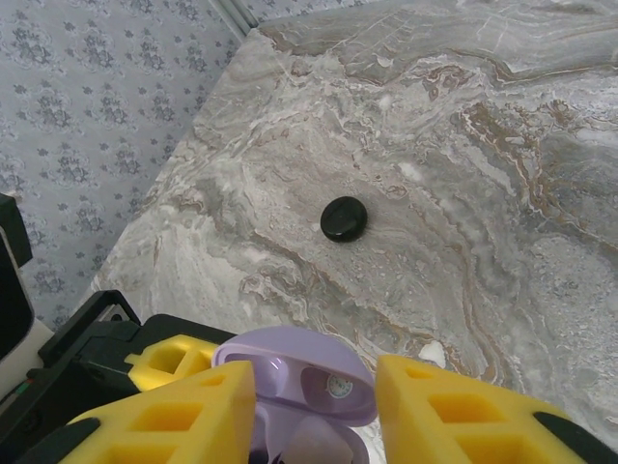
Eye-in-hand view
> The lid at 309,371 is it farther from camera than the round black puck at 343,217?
no
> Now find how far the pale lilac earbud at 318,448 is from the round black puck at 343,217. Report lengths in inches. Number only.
11.3
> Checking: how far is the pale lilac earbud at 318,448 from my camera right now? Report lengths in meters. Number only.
0.095
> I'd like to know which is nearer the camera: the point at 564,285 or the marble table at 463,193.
point at 564,285
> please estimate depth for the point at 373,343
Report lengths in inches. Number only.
12.7
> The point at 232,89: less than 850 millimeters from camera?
yes
